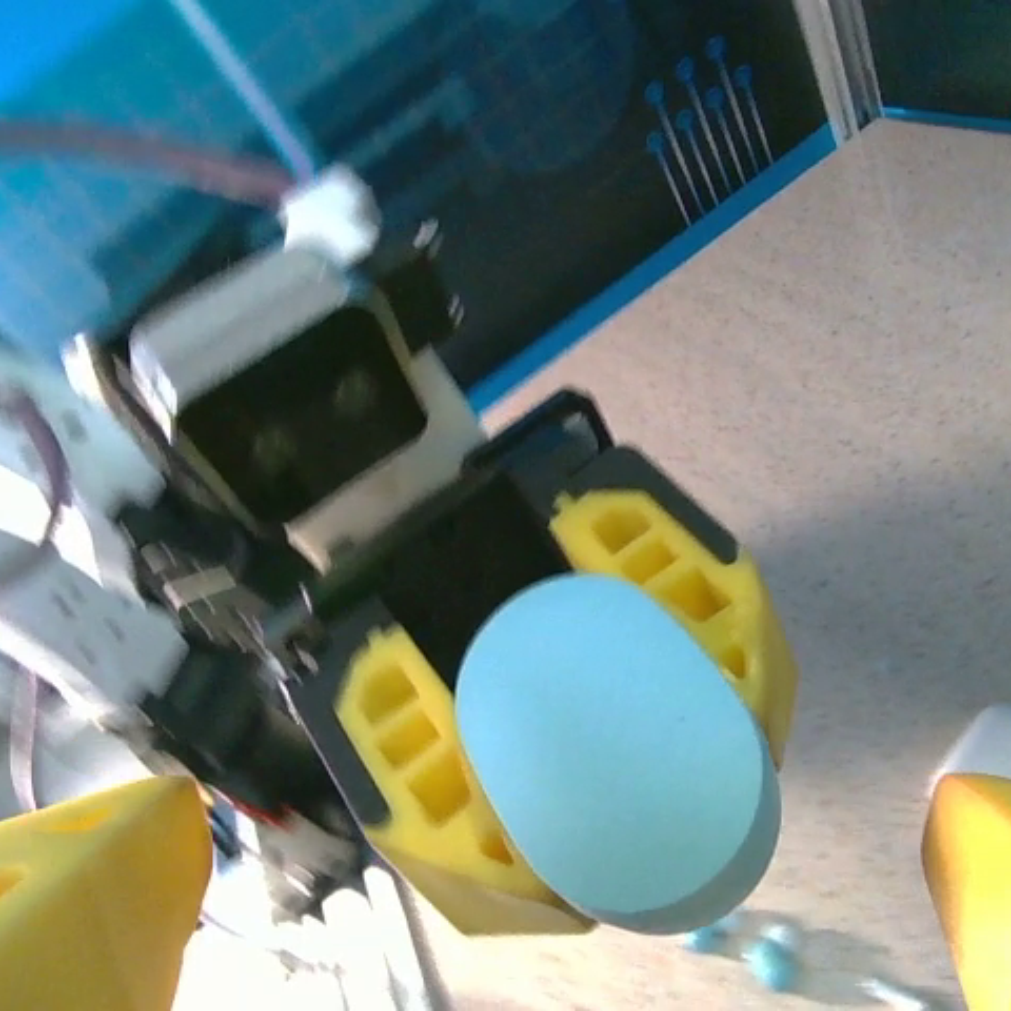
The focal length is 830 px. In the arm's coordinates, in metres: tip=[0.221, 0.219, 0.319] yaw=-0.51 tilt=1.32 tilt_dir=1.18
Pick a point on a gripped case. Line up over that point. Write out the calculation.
Gripped case: at (613, 759)
Going straight down, the gripper lands at: (658, 913)
Gap right in the image ~ -0.002 m
Gap up in the image ~ 0.020 m
Image right, in the arm's axes = (cos(yaw), sin(yaw)) = (cos(-0.51), sin(-0.51)) = (0.873, -0.488)
Image up, in the arm's axes = (-sin(yaw), cos(yaw)) = (0.488, 0.873)
Move = gap right * image right + gap up * image up = -0.002 * (0.873, -0.488) + 0.020 * (0.488, 0.873) = (0.008, 0.018) m
New position = tip + move = (0.221, 0.219) + (0.008, 0.018) = (0.229, 0.237) m
Length of the move = sqrt(0.008**2 + 0.018**2) = 0.01970 m
Lined up already (within 0.02 m)? 0.01970 < 0.02, so yes
